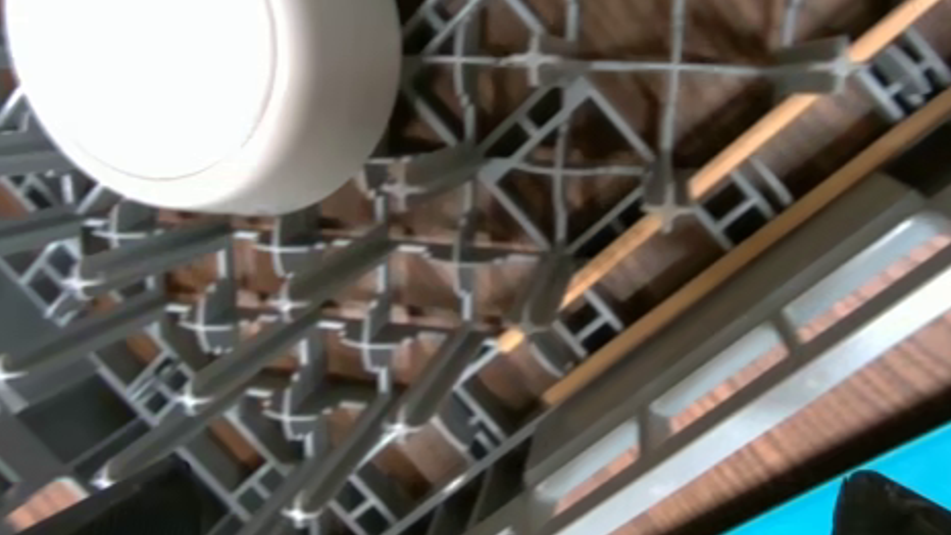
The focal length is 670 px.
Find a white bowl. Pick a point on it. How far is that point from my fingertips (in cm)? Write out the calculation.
Where the fingertips would meet: pixel (514, 497), depth ≈ 9.5 cm
White bowl: pixel (201, 45), depth ≈ 18.1 cm
Ahead = object depth - fingertip depth = 18.1 - 9.5 = 8.6 cm
Right of the fingertips ≈ -8.7 cm
Down from the fingertips ≈ -9.3 cm
Straight-line distance = sqrt(ahead^2 + right^2 + down^2) = sqrt(8.6^2 + (-8.7)^2 + (-9.3)^2) = 15.4 cm
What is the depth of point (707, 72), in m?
0.234
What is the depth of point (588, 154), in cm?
25.8
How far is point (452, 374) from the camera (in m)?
0.245
